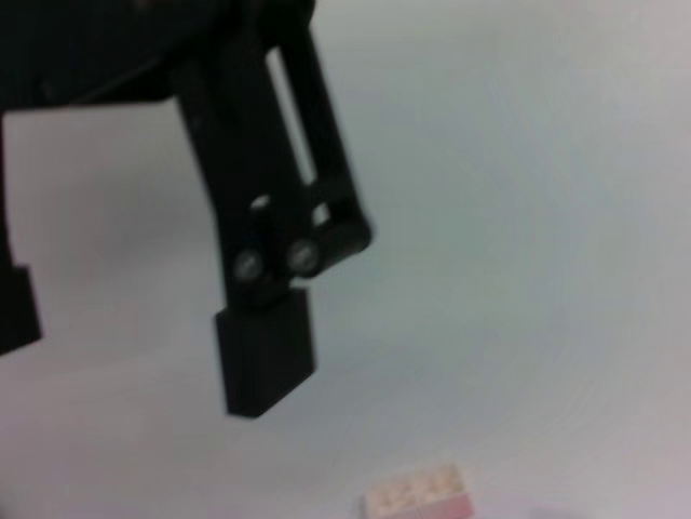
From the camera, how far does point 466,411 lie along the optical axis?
0.22m

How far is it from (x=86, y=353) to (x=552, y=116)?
0.623ft

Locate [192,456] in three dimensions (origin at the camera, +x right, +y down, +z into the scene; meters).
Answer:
(-0.050, 0.066, 0.226)

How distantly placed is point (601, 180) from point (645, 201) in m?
0.02

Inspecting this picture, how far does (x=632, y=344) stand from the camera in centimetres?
22.0

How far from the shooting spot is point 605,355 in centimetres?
22.0

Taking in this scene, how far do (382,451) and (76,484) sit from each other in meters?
0.11

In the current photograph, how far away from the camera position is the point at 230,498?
0.727 ft

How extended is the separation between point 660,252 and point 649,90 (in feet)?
0.20

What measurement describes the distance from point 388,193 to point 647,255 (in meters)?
0.09

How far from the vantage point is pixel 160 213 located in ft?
0.82

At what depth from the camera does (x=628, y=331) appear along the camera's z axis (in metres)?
0.22

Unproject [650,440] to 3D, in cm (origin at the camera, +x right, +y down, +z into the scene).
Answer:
(10.0, 5.6, 21.2)

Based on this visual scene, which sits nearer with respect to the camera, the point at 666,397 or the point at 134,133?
the point at 666,397

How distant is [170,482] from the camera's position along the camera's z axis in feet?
0.74

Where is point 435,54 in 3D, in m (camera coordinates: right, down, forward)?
(0.037, -0.080, 0.254)

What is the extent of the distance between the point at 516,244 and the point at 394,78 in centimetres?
7.9

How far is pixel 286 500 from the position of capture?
0.720ft

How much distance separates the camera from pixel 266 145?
0.334 feet

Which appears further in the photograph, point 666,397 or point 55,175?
point 55,175
